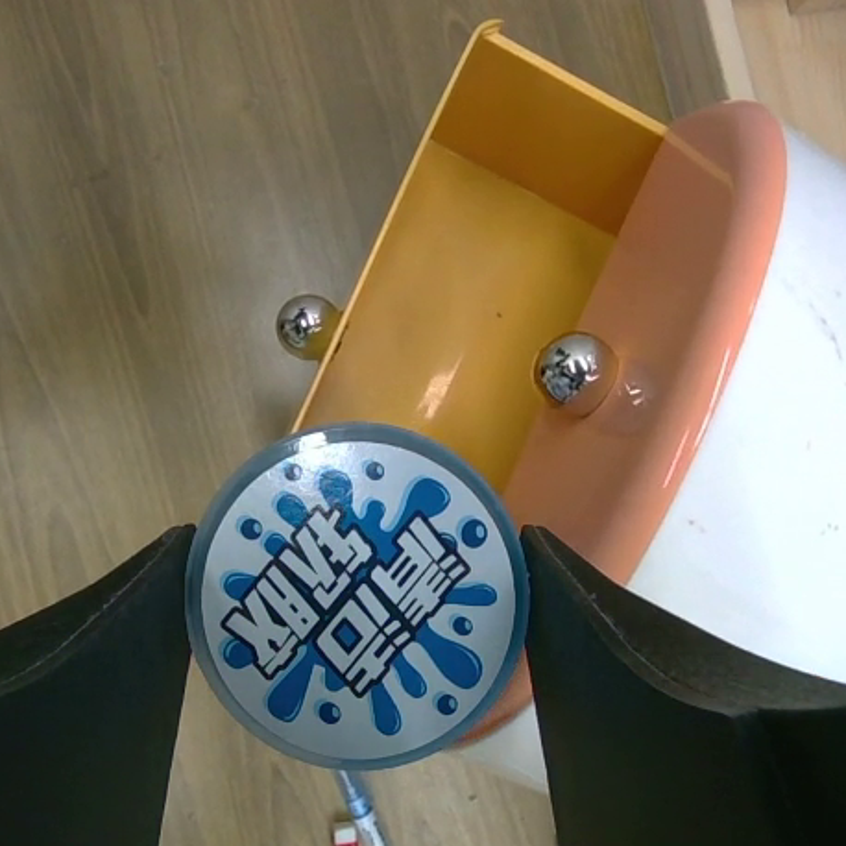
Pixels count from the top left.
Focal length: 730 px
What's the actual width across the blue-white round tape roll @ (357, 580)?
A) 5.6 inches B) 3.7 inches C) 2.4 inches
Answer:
C
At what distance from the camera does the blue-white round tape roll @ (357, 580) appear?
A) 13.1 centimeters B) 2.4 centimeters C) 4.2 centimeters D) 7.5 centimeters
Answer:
A
